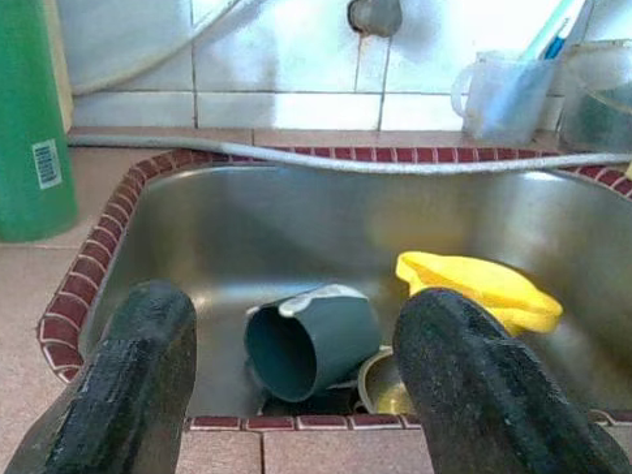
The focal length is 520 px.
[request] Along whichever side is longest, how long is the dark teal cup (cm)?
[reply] Around 11.2 cm, longest side.
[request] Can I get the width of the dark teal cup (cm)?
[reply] Best guess: 7.6 cm.
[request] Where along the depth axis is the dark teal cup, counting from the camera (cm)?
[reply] 41.8 cm.
